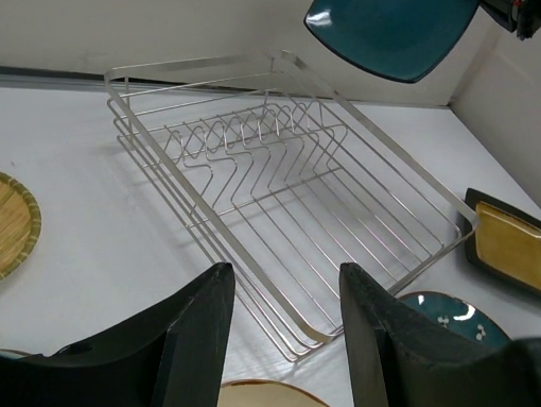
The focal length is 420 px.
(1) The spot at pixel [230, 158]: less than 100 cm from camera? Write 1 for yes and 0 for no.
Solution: 1
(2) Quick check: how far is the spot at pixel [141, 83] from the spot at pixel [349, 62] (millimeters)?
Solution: 353
